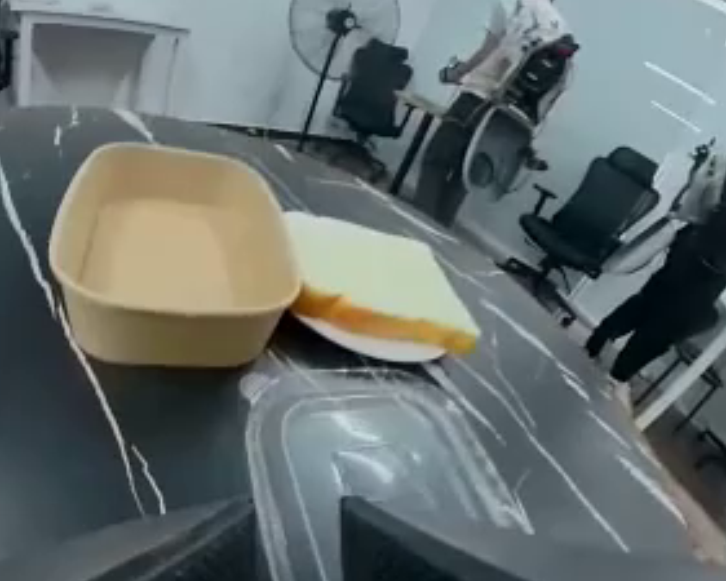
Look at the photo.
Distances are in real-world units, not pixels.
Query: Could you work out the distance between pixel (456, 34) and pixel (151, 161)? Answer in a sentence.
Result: Measured point to point, pixel (456, 34) and pixel (151, 161) are 136.7 in apart.
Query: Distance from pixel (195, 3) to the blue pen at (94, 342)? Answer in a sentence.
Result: I can't spot any blue pen.
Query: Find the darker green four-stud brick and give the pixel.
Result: This photo doesn't show any darker green four-stud brick.
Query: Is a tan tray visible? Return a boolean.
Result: True
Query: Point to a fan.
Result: (342, 6)
